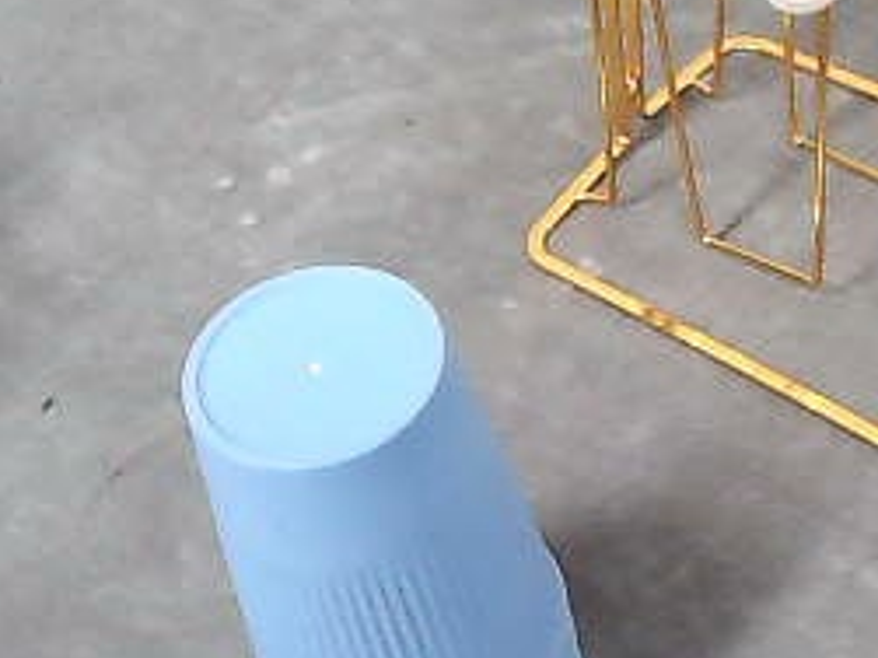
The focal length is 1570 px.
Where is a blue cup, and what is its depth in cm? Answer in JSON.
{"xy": [400, 589], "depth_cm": 34.2}
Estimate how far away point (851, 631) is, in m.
0.438
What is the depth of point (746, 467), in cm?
47.4
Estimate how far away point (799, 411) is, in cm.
48.3
